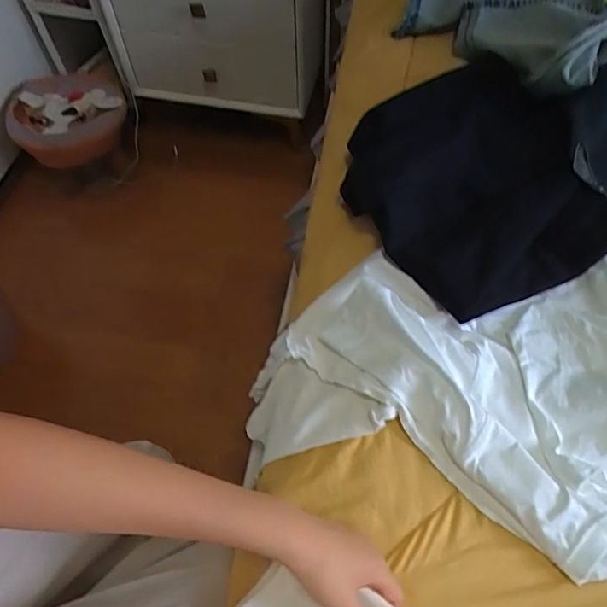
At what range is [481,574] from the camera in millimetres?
427

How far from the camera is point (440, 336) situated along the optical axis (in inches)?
19.82

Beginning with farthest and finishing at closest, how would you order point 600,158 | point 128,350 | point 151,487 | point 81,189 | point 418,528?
point 81,189, point 128,350, point 600,158, point 418,528, point 151,487

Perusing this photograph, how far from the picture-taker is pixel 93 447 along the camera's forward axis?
34.3 centimetres

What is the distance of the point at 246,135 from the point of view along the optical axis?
1332 millimetres

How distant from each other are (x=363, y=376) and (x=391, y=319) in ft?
0.205

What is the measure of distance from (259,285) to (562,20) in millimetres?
688

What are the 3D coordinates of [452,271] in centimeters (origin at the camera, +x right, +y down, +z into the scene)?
(16.3, -3.5, 54.5)

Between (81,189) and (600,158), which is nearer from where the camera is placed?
(600,158)

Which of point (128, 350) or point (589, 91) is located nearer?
point (589, 91)

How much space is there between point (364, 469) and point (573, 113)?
0.513m

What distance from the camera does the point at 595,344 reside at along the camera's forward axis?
0.502m

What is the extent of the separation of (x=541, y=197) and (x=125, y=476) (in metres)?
0.520

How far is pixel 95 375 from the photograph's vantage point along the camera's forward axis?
3.479 ft

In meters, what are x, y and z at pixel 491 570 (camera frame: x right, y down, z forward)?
(0.161, 0.229, 0.429)

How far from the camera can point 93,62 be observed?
1362 mm

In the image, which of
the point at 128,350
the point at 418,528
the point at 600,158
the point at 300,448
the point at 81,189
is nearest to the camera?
the point at 418,528

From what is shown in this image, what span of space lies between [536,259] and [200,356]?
0.712m

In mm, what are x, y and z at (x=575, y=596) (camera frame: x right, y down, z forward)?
(228, 245, 416)

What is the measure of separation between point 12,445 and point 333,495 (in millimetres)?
269

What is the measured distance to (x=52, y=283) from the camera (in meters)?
1.371

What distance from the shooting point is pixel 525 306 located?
54.0 centimetres

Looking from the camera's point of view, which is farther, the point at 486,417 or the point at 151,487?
the point at 486,417
